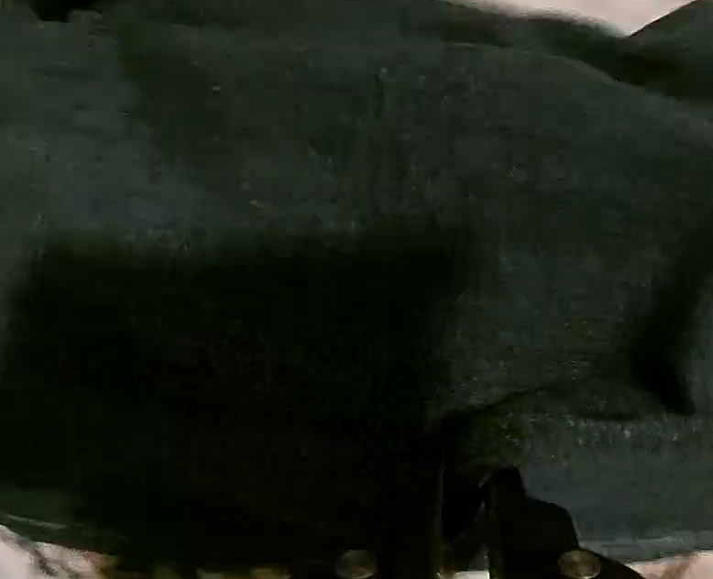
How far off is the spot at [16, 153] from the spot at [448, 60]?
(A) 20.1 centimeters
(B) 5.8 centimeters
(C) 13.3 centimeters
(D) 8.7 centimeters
C

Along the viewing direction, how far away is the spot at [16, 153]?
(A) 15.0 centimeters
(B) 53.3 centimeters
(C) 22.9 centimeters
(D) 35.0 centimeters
A

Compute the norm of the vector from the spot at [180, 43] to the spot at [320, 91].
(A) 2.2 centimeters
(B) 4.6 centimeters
B

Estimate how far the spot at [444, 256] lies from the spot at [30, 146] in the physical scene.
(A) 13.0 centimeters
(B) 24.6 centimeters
A

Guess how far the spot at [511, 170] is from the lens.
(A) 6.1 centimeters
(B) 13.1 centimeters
B

